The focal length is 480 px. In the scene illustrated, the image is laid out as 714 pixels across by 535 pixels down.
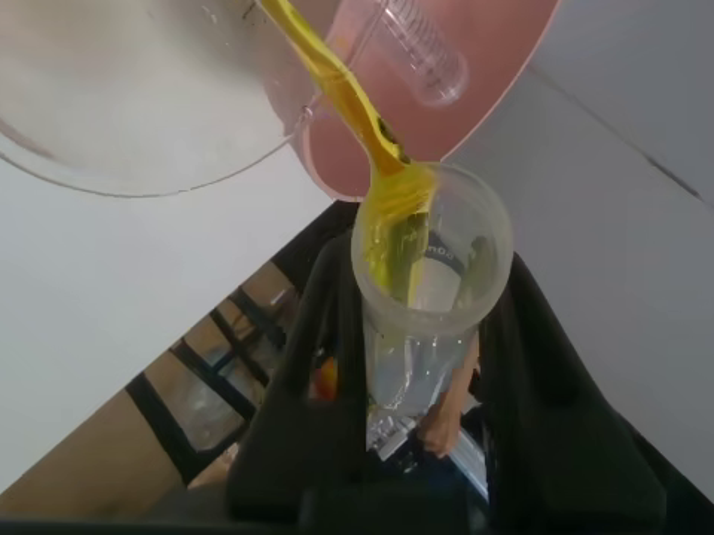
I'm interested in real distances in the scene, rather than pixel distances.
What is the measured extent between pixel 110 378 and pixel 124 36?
0.25m

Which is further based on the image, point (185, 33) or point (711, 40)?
point (711, 40)

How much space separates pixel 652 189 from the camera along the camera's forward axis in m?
0.37

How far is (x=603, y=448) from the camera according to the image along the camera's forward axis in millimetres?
69

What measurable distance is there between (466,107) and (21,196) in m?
0.21

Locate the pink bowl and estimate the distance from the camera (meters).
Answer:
(502, 89), 0.255 meters

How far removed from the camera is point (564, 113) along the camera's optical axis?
397 mm

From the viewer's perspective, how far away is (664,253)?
40.3 centimetres

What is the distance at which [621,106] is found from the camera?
0.34 metres

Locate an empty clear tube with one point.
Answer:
(417,54)

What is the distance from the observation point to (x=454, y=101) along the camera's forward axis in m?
0.26

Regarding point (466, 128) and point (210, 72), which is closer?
point (210, 72)

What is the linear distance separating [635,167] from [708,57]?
0.397ft

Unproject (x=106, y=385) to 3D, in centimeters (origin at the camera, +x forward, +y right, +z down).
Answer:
(35.4, -18.0, 8.6)

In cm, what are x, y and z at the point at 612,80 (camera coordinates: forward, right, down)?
(33.3, 18.1, -13.2)

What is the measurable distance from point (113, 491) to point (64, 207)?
1.46 metres

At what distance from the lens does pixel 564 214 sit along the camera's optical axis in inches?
18.99

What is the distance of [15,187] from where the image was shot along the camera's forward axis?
0.20m

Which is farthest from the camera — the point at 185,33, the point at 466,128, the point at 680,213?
the point at 680,213
